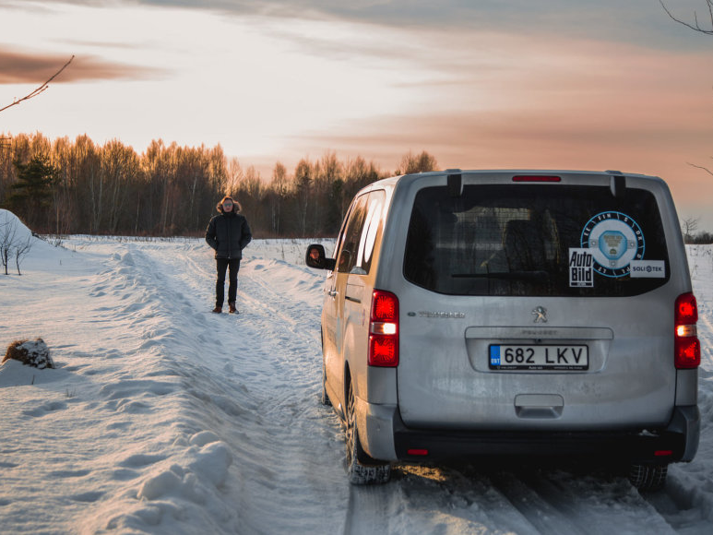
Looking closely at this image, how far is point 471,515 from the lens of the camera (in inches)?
151

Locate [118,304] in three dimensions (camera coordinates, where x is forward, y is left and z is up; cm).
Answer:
(1262, 441, -69)

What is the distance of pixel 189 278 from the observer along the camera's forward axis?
19747mm

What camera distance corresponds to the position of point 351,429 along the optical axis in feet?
14.4

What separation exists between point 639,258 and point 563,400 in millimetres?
906

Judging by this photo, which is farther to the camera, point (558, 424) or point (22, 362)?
point (22, 362)

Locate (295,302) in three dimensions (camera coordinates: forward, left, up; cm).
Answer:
(1447, 130, -74)

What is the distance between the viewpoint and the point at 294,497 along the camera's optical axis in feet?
14.2

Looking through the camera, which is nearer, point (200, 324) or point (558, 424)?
point (558, 424)

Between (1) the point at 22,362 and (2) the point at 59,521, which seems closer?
(2) the point at 59,521

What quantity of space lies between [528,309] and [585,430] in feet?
2.41

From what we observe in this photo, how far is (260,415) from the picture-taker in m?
6.24

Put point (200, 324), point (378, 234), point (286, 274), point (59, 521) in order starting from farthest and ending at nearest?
point (286, 274)
point (200, 324)
point (378, 234)
point (59, 521)

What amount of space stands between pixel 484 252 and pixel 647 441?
1.37 metres

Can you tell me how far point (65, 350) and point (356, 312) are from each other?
4854 mm

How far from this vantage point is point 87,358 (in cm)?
738

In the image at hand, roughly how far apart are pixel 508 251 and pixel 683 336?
108 cm

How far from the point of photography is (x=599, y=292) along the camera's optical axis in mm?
3715

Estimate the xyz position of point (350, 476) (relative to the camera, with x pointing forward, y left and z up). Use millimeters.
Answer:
(4454, 42, -1372)

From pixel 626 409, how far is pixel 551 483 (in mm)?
1028

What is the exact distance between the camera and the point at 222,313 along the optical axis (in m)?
12.8

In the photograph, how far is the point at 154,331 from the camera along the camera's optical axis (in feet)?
30.3

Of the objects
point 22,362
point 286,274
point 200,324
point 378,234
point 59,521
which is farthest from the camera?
point 286,274
